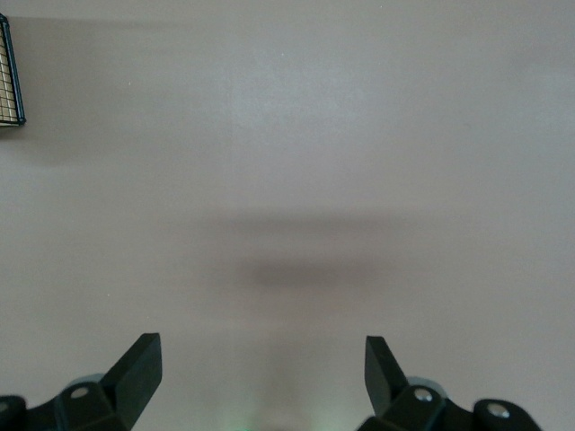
closest to lens, the point at column 294, row 37 or the point at column 342, row 372 - The point at column 294, row 37
the point at column 416, row 203 camera depth - 56.8 centimeters
closest between the point at column 544, row 355 and the point at column 164, row 25 - The point at column 164, row 25
the point at column 200, row 226 depth (from camera) - 57.9 centimeters
camera-to-point at column 322, row 90 distance - 53.7 centimeters
estimated 3D distance, the point at column 294, row 37 to the point at column 164, row 25 - 19.7 centimeters
straight-line distance the point at column 322, row 90 to the point at column 200, row 226 - 29.4 centimeters
